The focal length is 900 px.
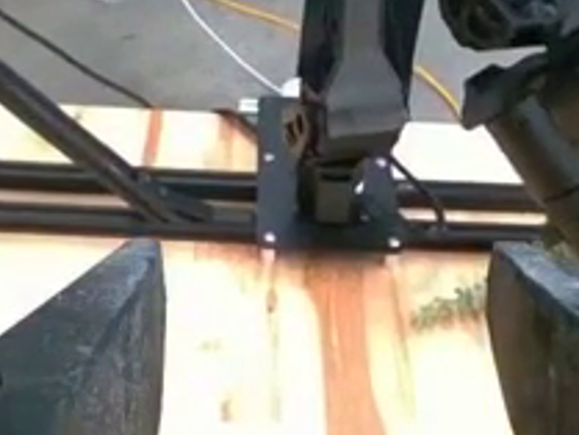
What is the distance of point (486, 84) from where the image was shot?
1.435ft

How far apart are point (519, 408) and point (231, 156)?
0.771 meters

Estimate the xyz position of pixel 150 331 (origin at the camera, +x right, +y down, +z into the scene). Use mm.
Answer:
(-15, 12, 95)

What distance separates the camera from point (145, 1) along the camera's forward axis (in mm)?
2699

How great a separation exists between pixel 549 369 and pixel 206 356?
620mm

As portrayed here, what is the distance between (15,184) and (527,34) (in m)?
0.541

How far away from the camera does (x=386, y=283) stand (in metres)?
0.768

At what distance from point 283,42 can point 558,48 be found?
7.286ft

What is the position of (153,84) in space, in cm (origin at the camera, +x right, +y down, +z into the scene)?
(-36.8, -36.1, 239.1)

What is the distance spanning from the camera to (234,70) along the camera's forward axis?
2450mm

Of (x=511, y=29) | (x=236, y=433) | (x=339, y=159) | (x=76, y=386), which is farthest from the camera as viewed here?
(x=339, y=159)

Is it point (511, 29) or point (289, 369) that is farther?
point (289, 369)

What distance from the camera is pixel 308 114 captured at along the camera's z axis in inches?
28.83

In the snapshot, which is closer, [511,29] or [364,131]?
[511,29]

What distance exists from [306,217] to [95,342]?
71.4 cm

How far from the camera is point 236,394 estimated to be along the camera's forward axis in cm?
67.6

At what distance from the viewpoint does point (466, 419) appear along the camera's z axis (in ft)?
2.219

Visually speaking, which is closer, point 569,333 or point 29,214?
point 569,333

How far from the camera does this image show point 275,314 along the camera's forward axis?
0.736 meters

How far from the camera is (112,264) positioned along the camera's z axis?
9.9 centimetres

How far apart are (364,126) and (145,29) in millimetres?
2000

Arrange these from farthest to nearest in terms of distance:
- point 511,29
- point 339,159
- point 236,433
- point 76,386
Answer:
point 339,159 > point 236,433 > point 511,29 > point 76,386

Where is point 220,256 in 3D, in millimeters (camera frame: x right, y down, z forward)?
(-60, 32, 777)
